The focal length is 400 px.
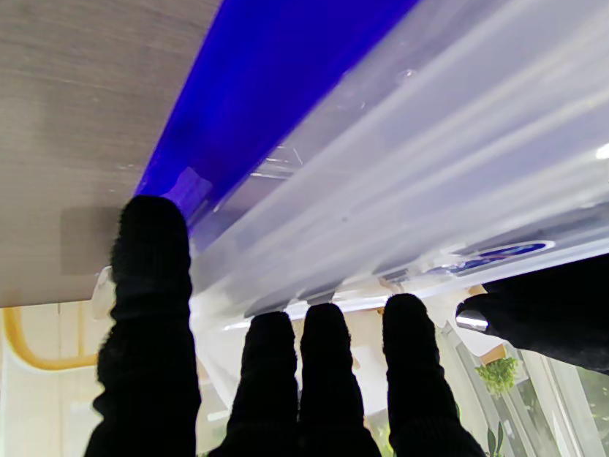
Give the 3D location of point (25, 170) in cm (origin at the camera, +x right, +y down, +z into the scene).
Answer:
(-11.3, -2.4, 16.3)

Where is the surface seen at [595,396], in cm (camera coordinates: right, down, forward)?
(63.4, 36.7, 84.7)

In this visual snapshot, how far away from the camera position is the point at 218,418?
0.461 metres

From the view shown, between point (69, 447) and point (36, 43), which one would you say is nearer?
point (36, 43)

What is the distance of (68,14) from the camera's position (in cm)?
9.8

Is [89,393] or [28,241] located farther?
[89,393]

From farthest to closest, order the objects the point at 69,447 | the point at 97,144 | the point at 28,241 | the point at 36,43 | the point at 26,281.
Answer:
the point at 69,447 → the point at 26,281 → the point at 28,241 → the point at 97,144 → the point at 36,43

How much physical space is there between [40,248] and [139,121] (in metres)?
0.165

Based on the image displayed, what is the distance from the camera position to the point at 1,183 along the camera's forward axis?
17.2 centimetres

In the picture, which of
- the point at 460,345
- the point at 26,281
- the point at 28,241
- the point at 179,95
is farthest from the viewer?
the point at 460,345

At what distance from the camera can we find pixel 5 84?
11.6 cm

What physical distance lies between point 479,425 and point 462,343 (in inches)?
5.83

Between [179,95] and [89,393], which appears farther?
[89,393]

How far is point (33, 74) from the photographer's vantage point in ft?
0.377

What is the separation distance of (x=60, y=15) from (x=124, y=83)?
28 mm

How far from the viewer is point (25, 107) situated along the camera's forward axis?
12.7 cm

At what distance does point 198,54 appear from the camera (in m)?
0.116

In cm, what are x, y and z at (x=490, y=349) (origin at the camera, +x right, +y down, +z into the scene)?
(38.6, 25.2, 81.8)

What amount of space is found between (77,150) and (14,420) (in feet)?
1.176

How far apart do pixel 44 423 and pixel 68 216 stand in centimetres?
28.8

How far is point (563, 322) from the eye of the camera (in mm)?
189

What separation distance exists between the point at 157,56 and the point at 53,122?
0.049 m

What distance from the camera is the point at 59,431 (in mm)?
390
